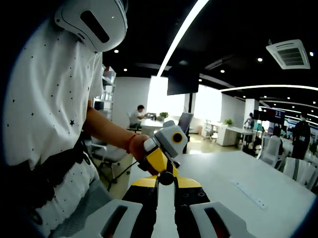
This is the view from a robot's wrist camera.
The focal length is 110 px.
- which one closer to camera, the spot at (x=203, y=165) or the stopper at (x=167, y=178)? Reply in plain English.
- The nearer one is the stopper at (x=167, y=178).
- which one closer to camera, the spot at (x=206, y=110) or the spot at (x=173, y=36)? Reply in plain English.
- The nearer one is the spot at (x=173, y=36).
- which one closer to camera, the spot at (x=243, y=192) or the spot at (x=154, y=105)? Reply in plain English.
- The nearer one is the spot at (x=243, y=192).
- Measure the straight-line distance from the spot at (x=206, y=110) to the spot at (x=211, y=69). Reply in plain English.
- approx 205 cm
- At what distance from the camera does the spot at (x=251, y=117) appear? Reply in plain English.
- I'd say 318 cm.
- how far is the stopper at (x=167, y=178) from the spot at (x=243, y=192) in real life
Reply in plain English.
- roughly 57 cm
